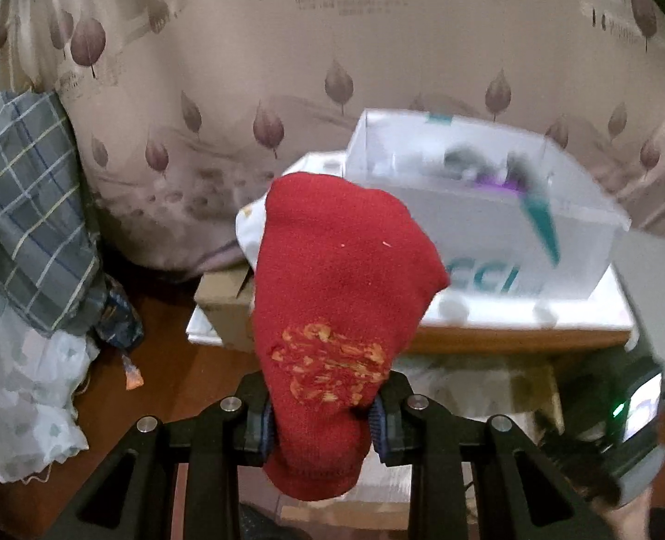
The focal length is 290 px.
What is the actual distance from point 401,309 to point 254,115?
529 millimetres

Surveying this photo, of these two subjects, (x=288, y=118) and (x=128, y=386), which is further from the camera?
(x=128, y=386)

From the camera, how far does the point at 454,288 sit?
268 mm

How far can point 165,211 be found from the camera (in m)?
0.63

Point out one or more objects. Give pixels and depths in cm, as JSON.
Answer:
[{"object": "red sock", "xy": [339, 295], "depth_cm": 8.1}]

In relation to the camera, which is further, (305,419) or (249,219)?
(249,219)

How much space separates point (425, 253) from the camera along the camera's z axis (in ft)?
0.29

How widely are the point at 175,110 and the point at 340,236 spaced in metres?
0.58

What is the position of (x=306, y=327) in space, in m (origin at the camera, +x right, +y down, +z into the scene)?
(-0.007, 0.016, 0.079)

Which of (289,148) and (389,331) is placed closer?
(389,331)

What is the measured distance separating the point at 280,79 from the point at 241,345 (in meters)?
0.66

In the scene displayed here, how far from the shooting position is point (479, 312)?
247 millimetres

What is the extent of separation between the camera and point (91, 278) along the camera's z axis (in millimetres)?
584

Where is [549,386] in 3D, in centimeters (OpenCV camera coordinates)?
(33.3, 17.5, 31.7)

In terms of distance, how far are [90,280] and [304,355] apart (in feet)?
2.71

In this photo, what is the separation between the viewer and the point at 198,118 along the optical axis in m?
0.47

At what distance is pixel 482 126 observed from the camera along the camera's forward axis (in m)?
0.34

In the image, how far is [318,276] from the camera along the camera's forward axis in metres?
0.08
